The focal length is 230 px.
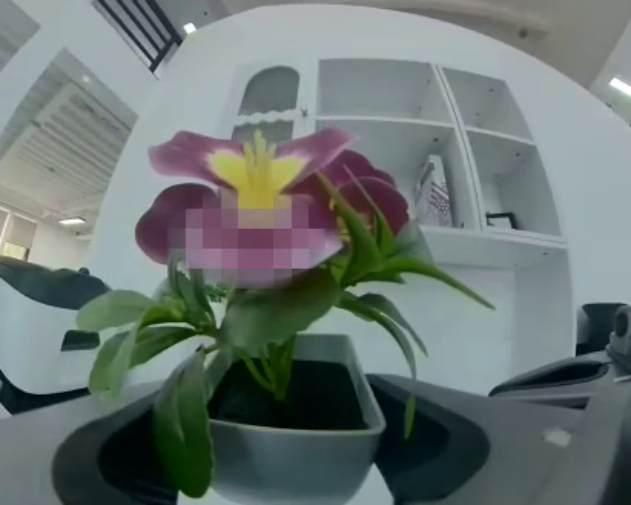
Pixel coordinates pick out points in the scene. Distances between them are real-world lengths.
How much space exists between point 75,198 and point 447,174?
14.277 ft

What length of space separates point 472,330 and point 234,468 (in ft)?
2.785

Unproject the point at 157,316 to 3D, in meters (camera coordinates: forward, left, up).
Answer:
(0.077, 0.063, -0.026)

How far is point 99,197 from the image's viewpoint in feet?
8.005

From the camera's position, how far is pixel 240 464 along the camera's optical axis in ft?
0.194

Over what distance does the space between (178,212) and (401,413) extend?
111 mm

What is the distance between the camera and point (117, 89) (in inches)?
42.70

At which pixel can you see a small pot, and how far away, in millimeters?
(289,436), 61 millimeters

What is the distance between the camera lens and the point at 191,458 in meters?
0.047

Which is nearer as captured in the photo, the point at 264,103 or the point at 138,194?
the point at 264,103

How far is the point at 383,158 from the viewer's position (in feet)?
2.476

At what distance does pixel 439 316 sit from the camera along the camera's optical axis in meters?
0.715

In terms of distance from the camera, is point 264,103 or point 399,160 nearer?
point 264,103

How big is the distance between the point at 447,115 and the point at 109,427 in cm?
87.4

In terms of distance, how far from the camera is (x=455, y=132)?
1.927 feet

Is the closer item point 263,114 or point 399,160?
point 263,114

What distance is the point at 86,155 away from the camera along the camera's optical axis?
1721 mm

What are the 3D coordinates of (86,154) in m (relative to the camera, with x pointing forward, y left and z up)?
(1.705, 2.440, 1.161)
